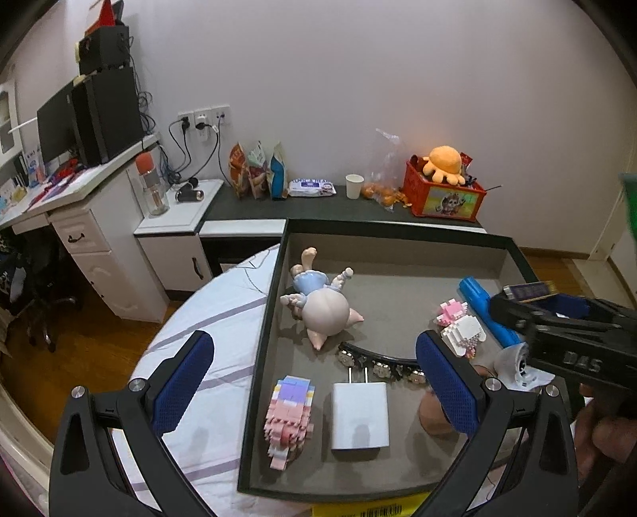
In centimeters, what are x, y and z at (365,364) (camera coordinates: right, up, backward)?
(4.3, -8.4, -18.5)

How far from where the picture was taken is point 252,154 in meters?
0.894

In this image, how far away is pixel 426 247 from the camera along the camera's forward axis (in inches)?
10.04

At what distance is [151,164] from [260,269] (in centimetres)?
80.2

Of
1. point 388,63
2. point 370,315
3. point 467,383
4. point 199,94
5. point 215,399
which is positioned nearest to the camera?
point 467,383

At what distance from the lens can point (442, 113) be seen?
2.668 feet

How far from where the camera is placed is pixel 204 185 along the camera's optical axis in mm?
1017

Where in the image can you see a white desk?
[80,191]

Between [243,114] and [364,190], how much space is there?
0.612 metres

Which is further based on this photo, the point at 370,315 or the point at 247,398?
the point at 370,315

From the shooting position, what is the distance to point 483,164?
3.128 ft

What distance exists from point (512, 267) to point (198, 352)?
1.089 feet

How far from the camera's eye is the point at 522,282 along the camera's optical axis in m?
0.212

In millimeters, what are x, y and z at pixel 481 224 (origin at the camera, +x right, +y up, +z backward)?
(1016, 226, -1210)

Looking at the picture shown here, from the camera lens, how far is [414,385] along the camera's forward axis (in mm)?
175

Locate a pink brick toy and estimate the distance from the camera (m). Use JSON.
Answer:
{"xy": [289, 418], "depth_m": 0.115}

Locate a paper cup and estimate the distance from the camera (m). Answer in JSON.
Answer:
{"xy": [354, 185], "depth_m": 0.969}

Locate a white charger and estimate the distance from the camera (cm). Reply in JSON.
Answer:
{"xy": [360, 416], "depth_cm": 14.1}

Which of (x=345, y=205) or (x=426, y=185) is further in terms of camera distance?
(x=345, y=205)

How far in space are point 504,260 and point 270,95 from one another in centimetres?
96.6

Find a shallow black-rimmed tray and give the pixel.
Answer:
(275, 318)

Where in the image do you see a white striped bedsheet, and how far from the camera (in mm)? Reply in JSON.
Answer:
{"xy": [223, 318], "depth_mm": 222}

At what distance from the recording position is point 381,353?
0.654ft
